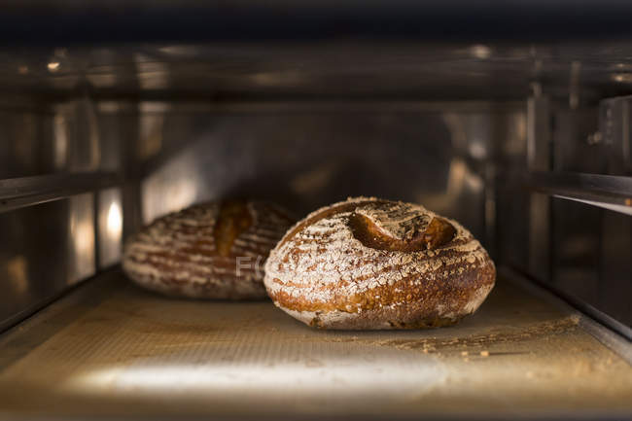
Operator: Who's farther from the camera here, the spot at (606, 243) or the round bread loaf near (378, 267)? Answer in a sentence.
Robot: Of the two, the spot at (606, 243) and the round bread loaf near (378, 267), the farther is the spot at (606, 243).
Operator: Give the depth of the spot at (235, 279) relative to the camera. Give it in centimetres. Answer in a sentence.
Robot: Relative to the camera, the spot at (235, 279) sits at a depth of 108.1 cm.
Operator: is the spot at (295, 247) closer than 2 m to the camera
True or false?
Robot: true
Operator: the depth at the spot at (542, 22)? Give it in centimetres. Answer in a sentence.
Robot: The camera is separated from the spot at (542, 22) by 72.8 cm.
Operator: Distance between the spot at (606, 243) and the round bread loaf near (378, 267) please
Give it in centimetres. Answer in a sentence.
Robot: The distance of the spot at (606, 243) from the round bread loaf near (378, 267) is about 46.1 cm.
